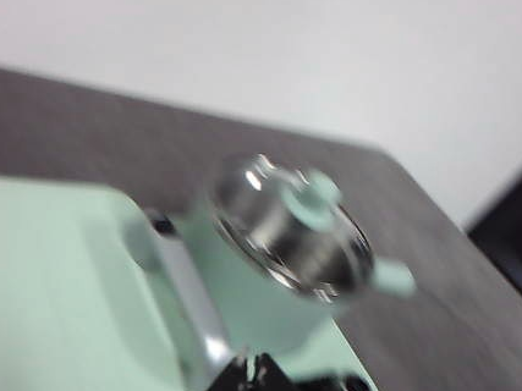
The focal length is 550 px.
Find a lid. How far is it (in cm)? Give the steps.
Position in the image: (284, 215)
Edge pixels: (226, 163), (365, 284)
Apparent size = √((365 - 226)² + (284 - 163)²) = 184 px
Physical size ≈ 15.4 cm
Distance from the camera = focal length · physical size / apparent size = 550 · 15.4 / 184 = 46.0 cm
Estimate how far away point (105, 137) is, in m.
0.68
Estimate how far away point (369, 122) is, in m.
1.08
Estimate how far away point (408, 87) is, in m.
1.06
